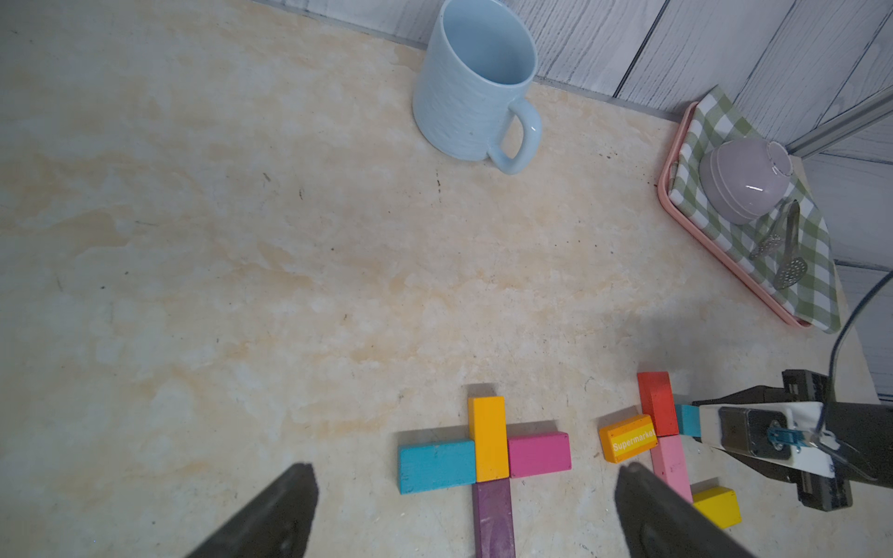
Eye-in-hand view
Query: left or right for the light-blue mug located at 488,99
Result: Right, judging by the image.
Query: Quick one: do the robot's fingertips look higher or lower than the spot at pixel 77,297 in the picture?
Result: The robot's fingertips are lower in the picture.
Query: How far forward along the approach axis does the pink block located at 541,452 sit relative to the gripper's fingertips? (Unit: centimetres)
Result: Roughly 11.9 cm.
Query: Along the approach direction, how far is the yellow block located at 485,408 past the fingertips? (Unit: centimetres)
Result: Approx. 13.0 cm.
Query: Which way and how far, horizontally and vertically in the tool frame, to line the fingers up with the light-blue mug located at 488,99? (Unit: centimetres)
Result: Shift 2.8 cm to the right and 10.5 cm up.
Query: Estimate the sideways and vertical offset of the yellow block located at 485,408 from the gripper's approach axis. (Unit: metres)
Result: The in-plane displacement from the gripper axis to the yellow block located at 485,408 amounts to 0.025 m to the right and 0.111 m down.
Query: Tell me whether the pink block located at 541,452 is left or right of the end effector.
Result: Right!
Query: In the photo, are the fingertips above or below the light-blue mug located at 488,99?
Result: The fingertips appear below the light-blue mug located at 488,99 in the photo.
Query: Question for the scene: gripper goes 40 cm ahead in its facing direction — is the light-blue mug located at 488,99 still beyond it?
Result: Nope.
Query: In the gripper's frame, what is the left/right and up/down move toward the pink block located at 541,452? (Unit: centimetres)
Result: The alignment correction needed for the pink block located at 541,452 in the end effector's frame is 7.3 cm to the right and 14.7 cm down.
